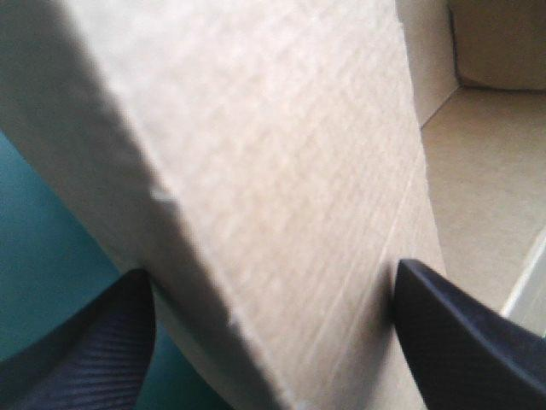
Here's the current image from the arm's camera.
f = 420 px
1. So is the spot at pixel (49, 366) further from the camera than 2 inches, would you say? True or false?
true
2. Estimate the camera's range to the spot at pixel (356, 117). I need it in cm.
around 11.0 centimeters
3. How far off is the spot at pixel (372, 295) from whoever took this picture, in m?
around 0.118 meters
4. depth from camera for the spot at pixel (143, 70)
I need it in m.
around 0.063 meters
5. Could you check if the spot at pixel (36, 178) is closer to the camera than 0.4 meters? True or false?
true
